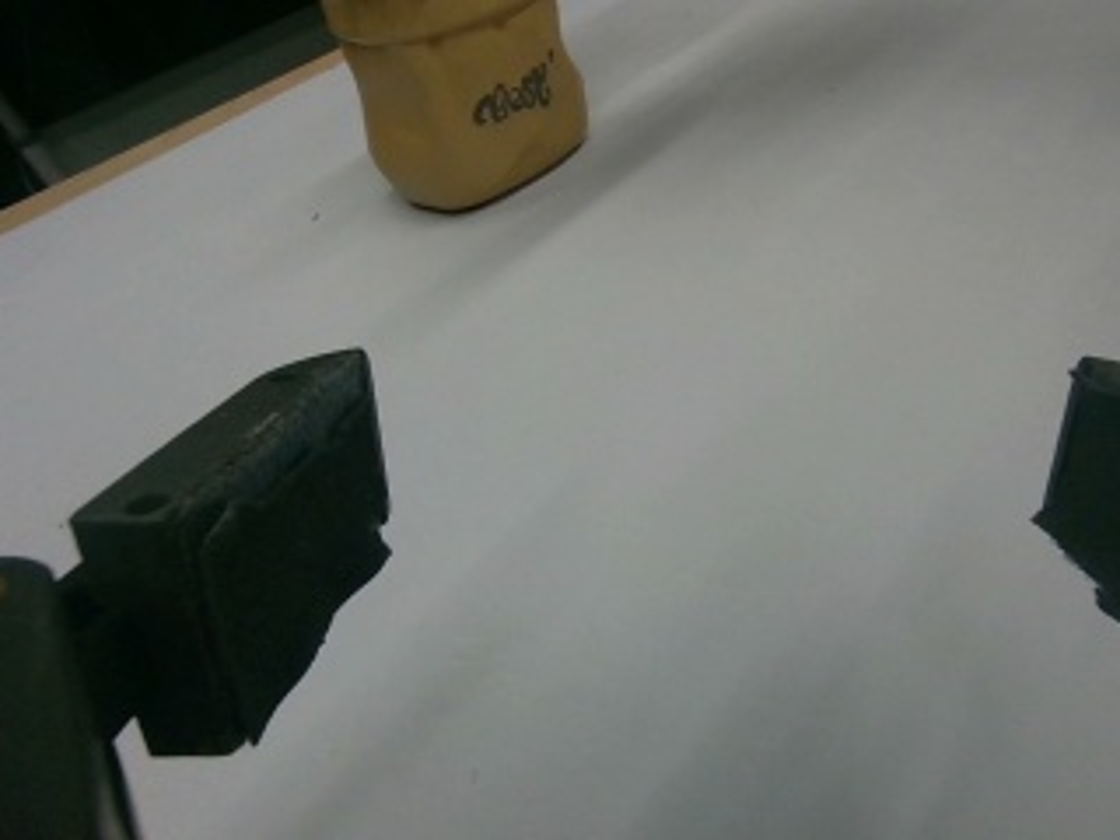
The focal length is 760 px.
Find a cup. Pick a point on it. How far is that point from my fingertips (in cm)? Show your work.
Where the fingertips would meet: at (729, 433), depth ≈ 11.2 cm
Cup: at (453, 89), depth ≈ 24.9 cm
Ahead = object depth − fingertip depth = 24.9 − 11.2 = 13.7 cm
Right of the fingertips ≈ -7.9 cm
Down from the fingertips ≈ -11.1 cm
Distance = √(ahead² + right² + down²) = √(13.7² + (-7.9)² + (-11.1)²) = 19.3 cm
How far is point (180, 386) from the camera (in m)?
0.234
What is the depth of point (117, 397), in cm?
23.5
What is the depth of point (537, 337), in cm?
22.1
